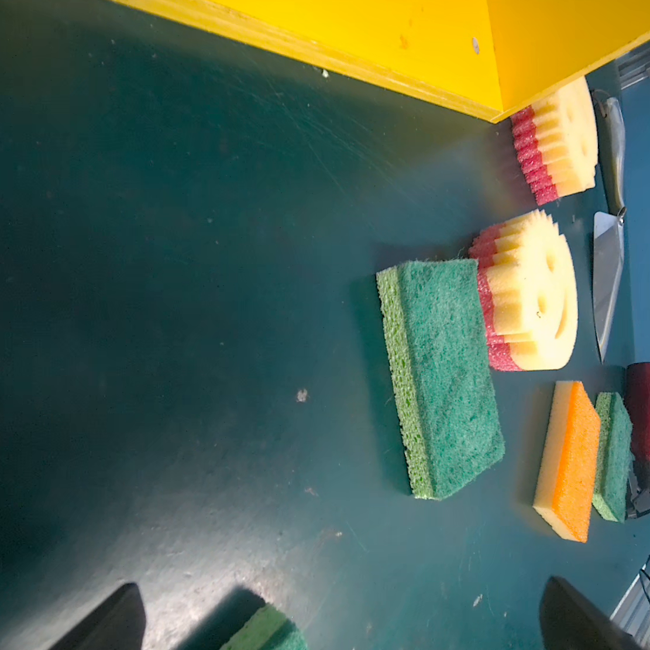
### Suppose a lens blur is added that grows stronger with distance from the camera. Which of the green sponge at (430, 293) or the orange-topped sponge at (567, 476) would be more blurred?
The orange-topped sponge.

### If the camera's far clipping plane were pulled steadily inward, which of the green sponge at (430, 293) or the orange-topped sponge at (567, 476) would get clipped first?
The orange-topped sponge.

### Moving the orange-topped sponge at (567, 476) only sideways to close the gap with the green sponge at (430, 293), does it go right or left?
Left.

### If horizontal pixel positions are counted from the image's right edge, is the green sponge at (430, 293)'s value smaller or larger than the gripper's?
Smaller.

